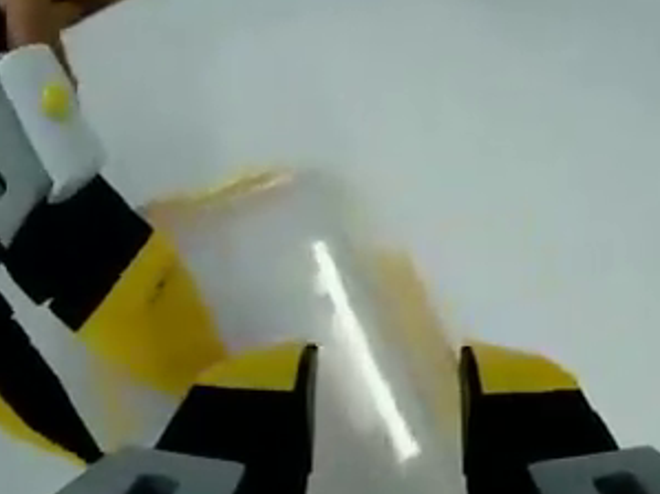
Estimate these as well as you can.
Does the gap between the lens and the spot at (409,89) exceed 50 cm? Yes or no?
No
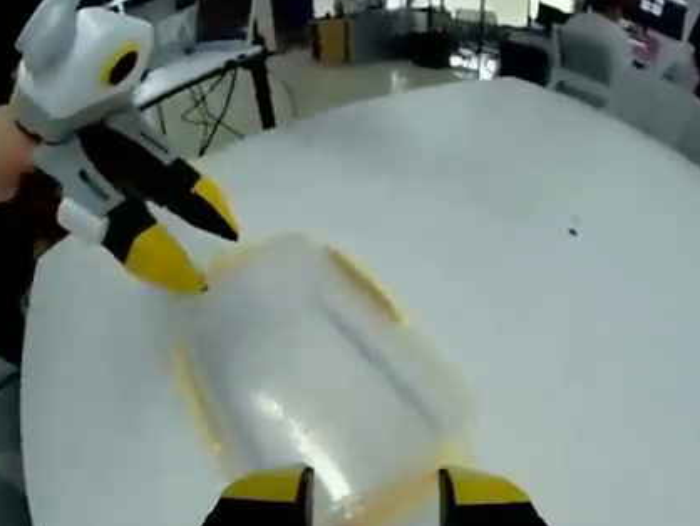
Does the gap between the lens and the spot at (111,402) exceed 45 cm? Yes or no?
No
